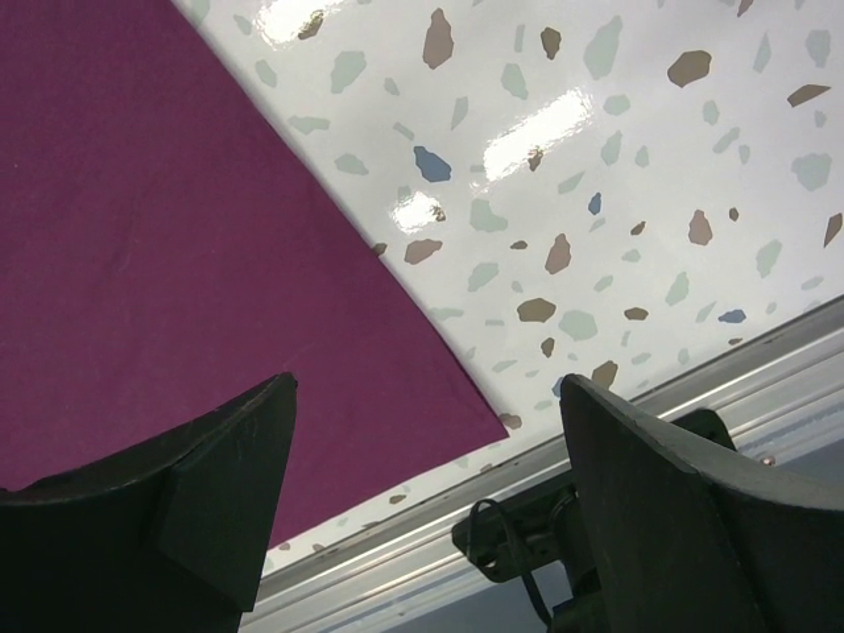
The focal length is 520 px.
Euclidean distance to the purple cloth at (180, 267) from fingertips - 18 centimetres
